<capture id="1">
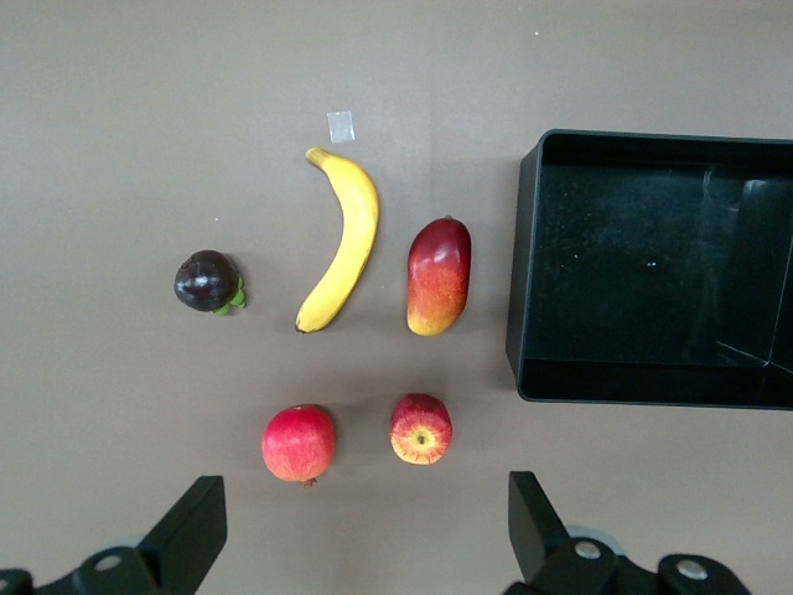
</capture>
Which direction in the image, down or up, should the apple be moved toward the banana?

Up.

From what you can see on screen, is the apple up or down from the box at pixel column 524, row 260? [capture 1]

Down.

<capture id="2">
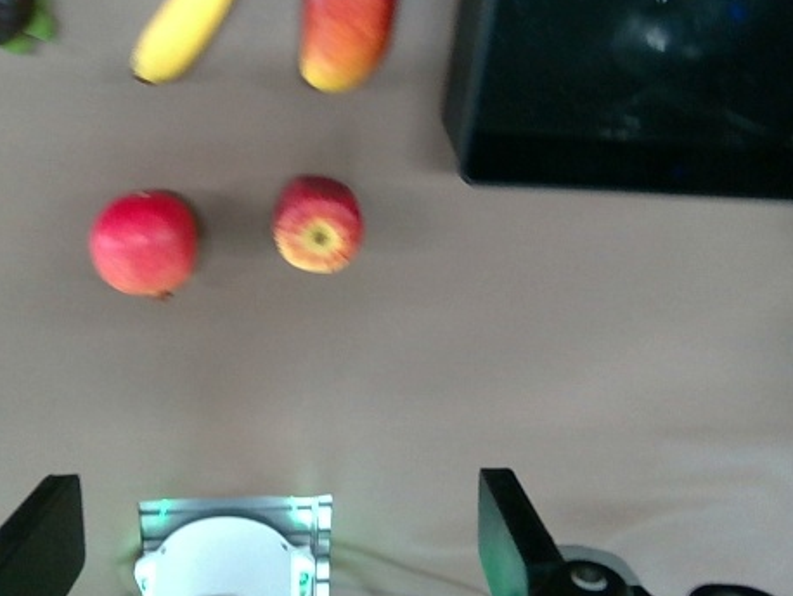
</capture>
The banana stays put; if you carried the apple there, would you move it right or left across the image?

Left.

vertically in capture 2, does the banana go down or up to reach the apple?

Down.

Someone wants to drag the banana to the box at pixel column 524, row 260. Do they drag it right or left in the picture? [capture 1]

Right.

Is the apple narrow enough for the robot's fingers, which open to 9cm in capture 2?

Yes.

